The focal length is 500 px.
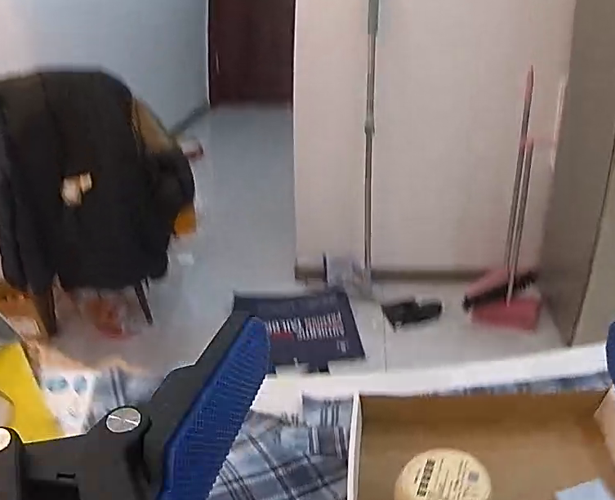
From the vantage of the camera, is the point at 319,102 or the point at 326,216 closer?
the point at 319,102

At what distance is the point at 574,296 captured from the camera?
1.427 m

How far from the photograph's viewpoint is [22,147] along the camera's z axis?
1225 millimetres

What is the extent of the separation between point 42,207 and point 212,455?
1458mm

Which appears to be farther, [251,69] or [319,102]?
[251,69]

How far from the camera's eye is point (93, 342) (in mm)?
1659

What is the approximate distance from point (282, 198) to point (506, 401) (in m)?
2.317

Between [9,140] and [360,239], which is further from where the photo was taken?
[360,239]

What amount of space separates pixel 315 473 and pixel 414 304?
1419 millimetres

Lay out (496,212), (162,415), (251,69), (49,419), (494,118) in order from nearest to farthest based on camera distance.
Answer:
(162,415) < (49,419) < (494,118) < (496,212) < (251,69)

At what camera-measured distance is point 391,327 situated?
5.571ft

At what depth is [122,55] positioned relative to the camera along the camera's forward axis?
273.8 cm

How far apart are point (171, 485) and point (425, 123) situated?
1664mm

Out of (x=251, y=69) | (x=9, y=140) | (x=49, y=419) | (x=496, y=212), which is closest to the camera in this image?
(x=49, y=419)

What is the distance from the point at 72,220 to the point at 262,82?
3.181 m

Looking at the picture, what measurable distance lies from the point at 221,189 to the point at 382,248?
124.5 cm

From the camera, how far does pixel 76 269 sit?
4.668 ft

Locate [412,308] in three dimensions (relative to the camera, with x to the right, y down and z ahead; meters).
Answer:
(0.364, 0.210, 1.751)

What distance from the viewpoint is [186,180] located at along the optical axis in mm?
1439

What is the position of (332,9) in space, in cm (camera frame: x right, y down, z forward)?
(5.2, -76.9, 149.4)

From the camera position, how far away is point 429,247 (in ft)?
6.058

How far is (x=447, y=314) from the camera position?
5.686 ft

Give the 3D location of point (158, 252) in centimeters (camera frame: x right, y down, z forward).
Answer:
(-47.8, 1.9, 155.2)
